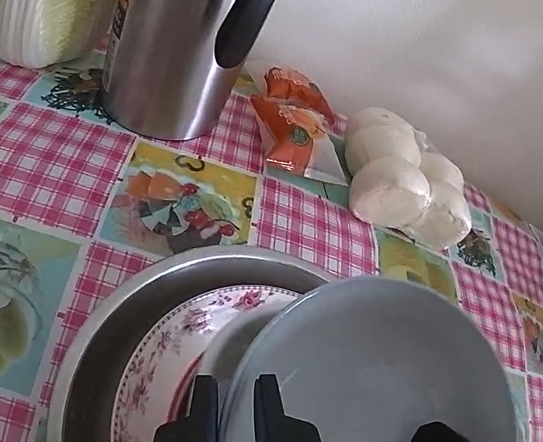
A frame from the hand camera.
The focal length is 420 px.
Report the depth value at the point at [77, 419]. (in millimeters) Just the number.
156

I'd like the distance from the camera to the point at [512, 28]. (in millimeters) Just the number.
444

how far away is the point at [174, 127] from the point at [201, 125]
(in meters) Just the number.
0.028

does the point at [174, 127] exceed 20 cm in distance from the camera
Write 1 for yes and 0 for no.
1

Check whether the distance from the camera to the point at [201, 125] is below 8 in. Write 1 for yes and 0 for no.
0

